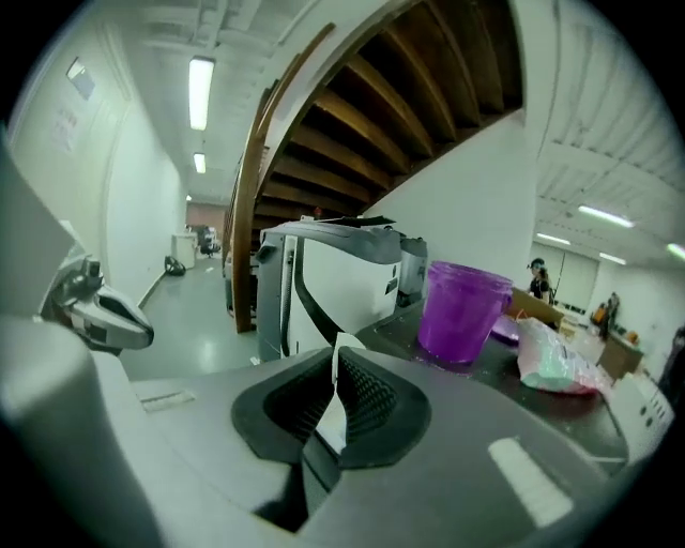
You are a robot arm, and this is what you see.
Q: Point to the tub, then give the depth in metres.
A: (462, 314), 0.227 m
